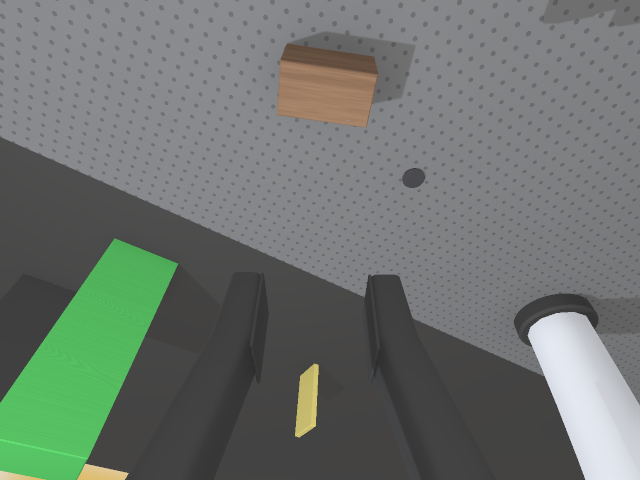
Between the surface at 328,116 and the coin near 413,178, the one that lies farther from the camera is the coin near 413,178.
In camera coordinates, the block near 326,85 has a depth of 25.9cm.
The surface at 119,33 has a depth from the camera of 28.3cm.
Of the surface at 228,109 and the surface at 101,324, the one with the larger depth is the surface at 101,324.
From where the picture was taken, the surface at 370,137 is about 32.9cm away.
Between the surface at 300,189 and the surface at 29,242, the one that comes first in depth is the surface at 300,189.
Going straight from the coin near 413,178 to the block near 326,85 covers 13.4cm.
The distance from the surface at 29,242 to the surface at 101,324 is 66.4cm.
